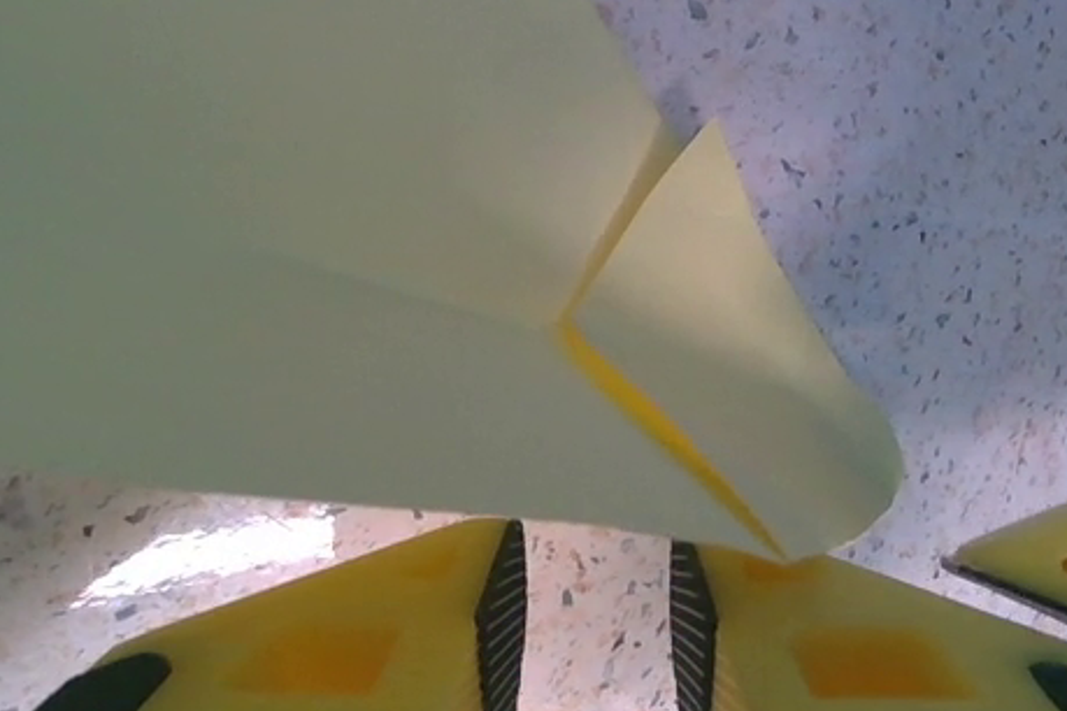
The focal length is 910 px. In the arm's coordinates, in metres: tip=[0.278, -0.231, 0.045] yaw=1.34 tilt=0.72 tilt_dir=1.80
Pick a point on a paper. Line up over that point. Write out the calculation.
Paper: pixel (252, 135)
Spot straight below the gripper: (434, 453)
Gap right in the image: about -0.020 m
Gap up in the image: about 0.043 m
Image right, in the arm's axes = (cos(yaw), sin(yaw)) = (cos(1.34), sin(1.34)) = (0.229, 0.973)
Image up, in the arm's axes = (-sin(yaw), cos(yaw)) = (-0.973, 0.229)
Move = gap right * image right + gap up * image up = -0.020 * (0.229, 0.973) + 0.043 * (-0.973, 0.229) = (-0.046, -0.010) m
Target = tip + move = (0.278, -0.231) + (-0.046, -0.010) = (0.232, -0.241) m
Distance to move = sqrt((-0.046)^2 + (-0.010)^2) = 0.047 m
Lined up to begin with (within 0.02 m)? 0.047 >= 0.02, so no
